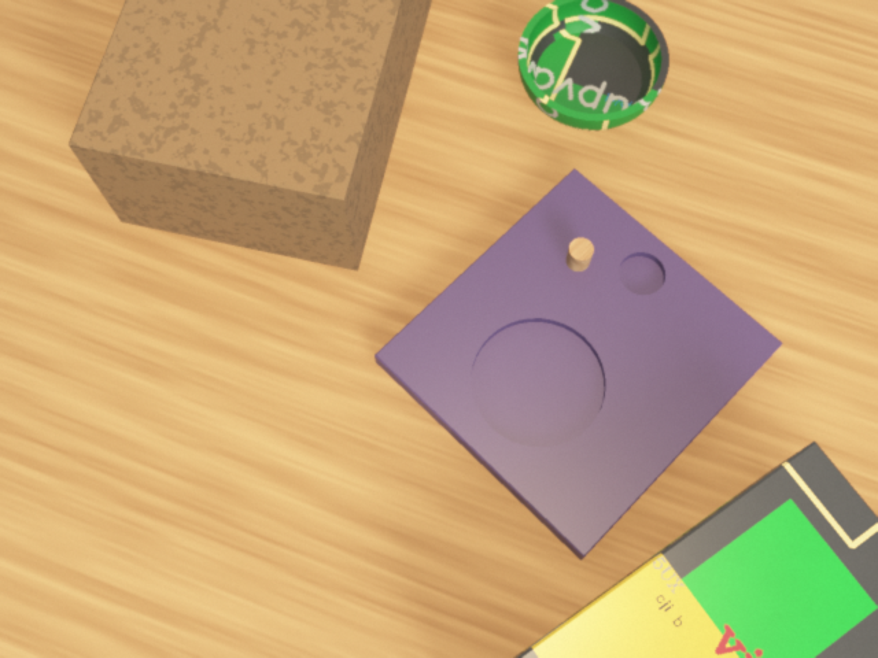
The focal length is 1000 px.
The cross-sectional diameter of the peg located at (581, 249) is 8 millimeters.
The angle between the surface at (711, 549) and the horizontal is 0°.
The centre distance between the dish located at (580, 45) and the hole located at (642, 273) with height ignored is 84 millimeters.
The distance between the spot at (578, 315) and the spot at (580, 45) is 112 millimeters.
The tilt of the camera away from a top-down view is 20°.
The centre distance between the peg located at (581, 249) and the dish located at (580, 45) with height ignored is 78 millimeters.
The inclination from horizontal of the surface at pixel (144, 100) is 0°.
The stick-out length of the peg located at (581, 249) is 10 millimeters.
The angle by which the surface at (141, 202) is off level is 90°.
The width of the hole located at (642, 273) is 16 millimeters.
